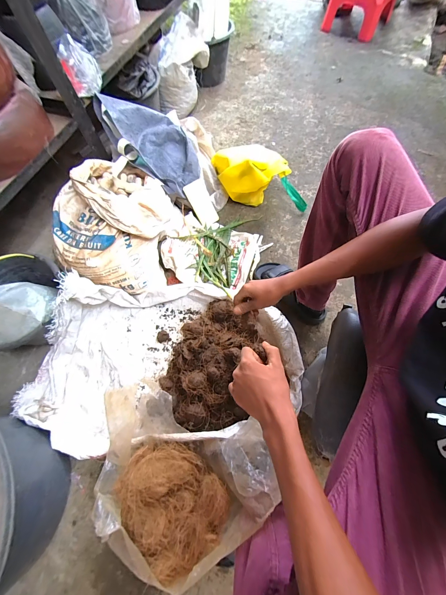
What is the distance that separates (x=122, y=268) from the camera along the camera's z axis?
2.372 ft

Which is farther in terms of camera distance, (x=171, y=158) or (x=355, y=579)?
(x=171, y=158)

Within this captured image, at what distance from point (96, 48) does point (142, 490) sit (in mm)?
1317

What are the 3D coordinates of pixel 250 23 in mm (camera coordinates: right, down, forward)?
(168, -1677, 1449)

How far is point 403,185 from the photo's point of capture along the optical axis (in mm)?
402

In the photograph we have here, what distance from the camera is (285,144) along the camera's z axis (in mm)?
1098

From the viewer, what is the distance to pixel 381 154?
398mm

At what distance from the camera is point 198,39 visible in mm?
1002

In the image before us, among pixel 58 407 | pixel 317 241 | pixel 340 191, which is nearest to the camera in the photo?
pixel 340 191

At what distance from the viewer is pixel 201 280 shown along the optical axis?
80.8cm

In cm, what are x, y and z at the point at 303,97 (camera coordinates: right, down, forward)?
(40.6, -101.1, 119.5)

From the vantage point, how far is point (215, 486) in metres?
0.527

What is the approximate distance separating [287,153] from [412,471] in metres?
1.181

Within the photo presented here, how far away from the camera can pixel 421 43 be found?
128.3cm

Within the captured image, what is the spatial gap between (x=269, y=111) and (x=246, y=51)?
0.522 metres

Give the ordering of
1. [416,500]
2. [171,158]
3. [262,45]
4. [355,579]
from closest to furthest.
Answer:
[355,579] < [416,500] < [171,158] < [262,45]

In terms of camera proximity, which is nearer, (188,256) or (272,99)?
(188,256)

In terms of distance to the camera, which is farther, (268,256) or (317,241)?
(268,256)

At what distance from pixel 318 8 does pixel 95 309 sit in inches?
84.20

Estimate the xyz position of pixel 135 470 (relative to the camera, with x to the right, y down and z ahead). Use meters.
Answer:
(-0.200, 0.398, 0.543)

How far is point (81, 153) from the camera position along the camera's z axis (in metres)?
1.049

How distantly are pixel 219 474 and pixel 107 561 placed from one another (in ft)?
1.182

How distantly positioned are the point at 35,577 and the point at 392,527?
2.715 feet
